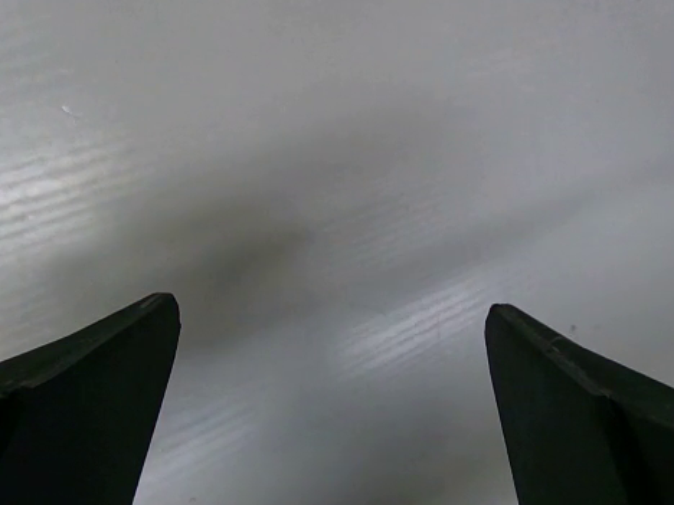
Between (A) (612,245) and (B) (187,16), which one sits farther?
(A) (612,245)

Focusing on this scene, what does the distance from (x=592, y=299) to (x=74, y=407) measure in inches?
8.82

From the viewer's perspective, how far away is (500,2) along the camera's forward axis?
0.746 ft

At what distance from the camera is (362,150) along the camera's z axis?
0.696 ft

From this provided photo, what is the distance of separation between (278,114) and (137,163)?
5.1cm

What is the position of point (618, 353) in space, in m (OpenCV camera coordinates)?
(0.132, 0.047, 0.260)

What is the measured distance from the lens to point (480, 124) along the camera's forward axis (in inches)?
8.97

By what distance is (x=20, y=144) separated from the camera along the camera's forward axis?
0.577 ft

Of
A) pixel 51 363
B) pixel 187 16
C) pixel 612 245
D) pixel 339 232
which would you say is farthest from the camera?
pixel 612 245

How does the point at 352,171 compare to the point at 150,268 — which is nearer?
the point at 150,268

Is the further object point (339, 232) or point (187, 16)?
point (339, 232)

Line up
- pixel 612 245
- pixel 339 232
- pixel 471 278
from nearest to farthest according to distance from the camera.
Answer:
pixel 339 232 → pixel 471 278 → pixel 612 245

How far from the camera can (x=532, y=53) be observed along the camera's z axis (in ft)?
0.767

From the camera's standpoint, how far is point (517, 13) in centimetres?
23.0

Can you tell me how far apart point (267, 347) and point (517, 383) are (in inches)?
4.22

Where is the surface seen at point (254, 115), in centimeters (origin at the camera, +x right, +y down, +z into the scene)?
(-2.9, -4.8, 19.8)

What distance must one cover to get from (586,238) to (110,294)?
19.7cm

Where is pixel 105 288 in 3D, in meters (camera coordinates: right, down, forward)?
(-0.076, 0.012, 0.187)

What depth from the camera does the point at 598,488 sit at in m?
0.081

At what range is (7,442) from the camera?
3.11 inches

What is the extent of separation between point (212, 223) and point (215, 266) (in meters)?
0.015

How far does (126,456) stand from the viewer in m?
0.119
